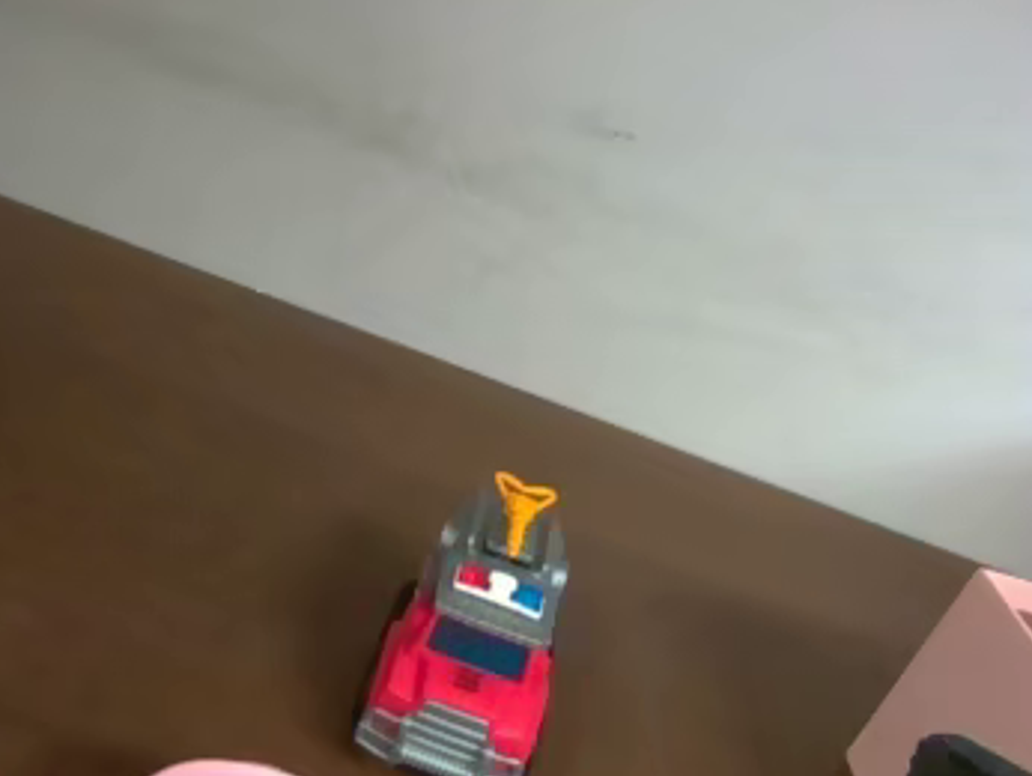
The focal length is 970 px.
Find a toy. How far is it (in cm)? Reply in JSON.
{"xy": [451, 717], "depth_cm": 30.7}
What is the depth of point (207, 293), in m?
0.62
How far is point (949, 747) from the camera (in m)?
0.09
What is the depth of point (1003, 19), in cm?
50.0
